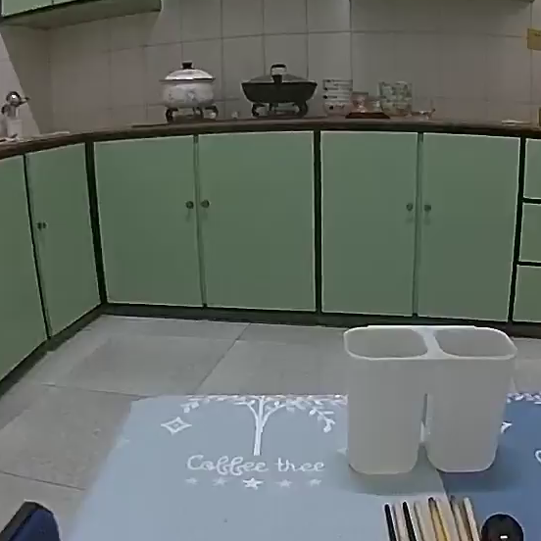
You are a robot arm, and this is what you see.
Is the white two-compartment holder at (x=427, y=400) neither left of the centre nor in the exact middle of the photo?
Options: yes | no
=> yes
Suppose a robot drags the white two-compartment holder at (x=427, y=400) a little to the left. Relative to the image, is that away from the centre or toward the centre?
Options: toward the centre | away from the centre
=> toward the centre
